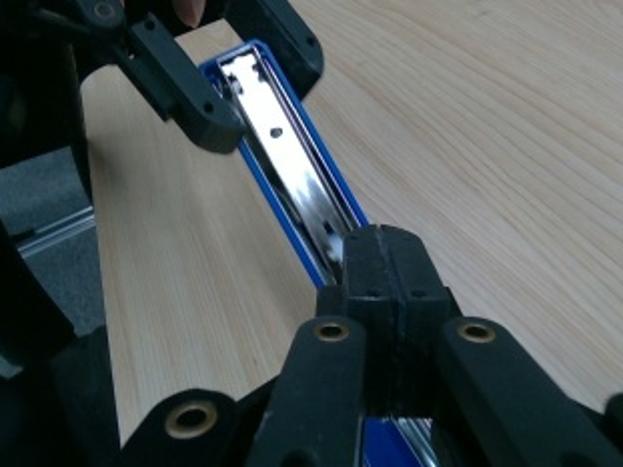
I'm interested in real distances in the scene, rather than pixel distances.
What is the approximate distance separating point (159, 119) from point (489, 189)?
234 millimetres

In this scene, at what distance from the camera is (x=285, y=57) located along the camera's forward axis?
0.15m

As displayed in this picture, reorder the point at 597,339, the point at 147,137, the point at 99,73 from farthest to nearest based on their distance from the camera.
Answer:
1. the point at 99,73
2. the point at 147,137
3. the point at 597,339

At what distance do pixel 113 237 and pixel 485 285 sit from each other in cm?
19.7

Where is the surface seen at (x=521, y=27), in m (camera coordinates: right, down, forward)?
(0.145, -0.142, 0.289)

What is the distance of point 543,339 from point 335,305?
4.39 inches

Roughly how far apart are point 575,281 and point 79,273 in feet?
4.11

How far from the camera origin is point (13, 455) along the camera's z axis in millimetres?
208

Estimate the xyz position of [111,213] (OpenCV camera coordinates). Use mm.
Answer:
(-117, -12, 263)

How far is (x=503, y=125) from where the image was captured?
0.23 m

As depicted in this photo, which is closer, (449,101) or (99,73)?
(449,101)

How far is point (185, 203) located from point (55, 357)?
8.27 inches

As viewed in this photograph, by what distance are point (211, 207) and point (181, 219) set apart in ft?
0.06

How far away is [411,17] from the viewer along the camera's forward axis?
33.4 cm

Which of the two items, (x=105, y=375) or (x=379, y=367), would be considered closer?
(x=379, y=367)

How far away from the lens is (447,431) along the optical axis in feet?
0.22

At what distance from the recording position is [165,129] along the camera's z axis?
30.9 cm

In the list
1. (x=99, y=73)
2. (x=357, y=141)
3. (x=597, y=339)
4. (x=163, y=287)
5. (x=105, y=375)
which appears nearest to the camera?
(x=597, y=339)

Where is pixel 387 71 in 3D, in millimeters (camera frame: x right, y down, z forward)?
(52, -110, 293)

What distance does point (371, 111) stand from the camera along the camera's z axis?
10.54 inches

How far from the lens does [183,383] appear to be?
7.09 inches

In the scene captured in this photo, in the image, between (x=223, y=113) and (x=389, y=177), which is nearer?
(x=223, y=113)

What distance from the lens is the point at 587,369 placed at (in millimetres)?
144
